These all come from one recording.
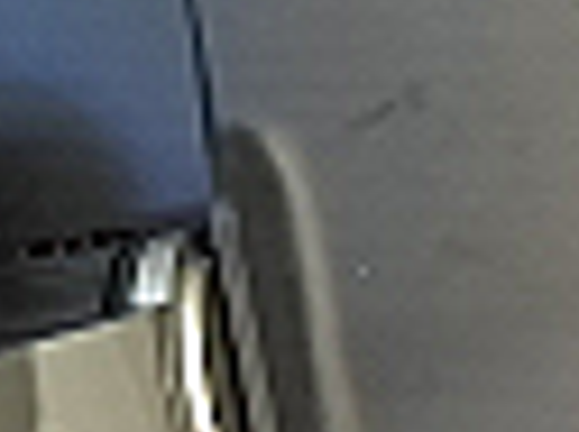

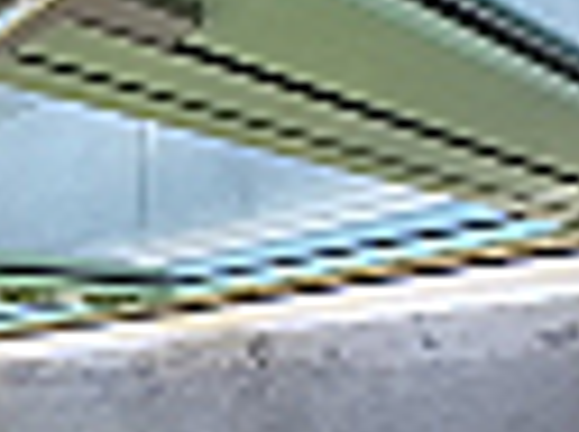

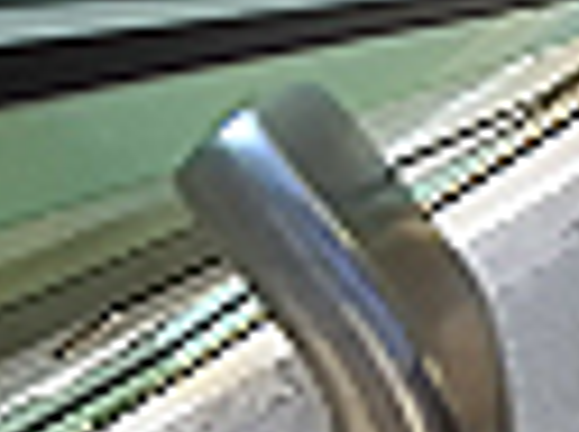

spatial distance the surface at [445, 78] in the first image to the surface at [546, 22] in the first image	0.050m
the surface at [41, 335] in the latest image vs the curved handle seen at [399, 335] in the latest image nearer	the curved handle seen at [399, 335] in the latest image
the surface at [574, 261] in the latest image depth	1.198m
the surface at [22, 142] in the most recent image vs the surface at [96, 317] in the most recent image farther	the surface at [96, 317] in the most recent image
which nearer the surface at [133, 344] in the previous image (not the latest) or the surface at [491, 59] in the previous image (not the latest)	the surface at [491, 59] in the previous image (not the latest)
